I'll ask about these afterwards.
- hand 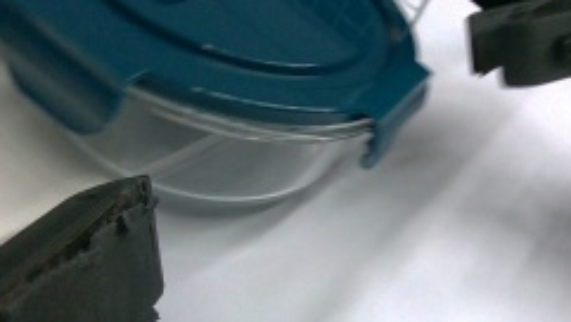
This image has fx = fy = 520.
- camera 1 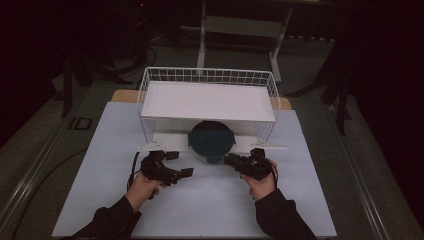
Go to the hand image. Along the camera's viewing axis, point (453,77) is 38.0 cm out.
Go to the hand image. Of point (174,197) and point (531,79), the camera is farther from point (174,197).
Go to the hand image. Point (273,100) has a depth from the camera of 17.0 cm.
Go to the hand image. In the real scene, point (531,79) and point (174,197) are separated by 14.7 cm, point to point.
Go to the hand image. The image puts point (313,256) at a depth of 22.0 cm.
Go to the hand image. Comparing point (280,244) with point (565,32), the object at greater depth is point (280,244).
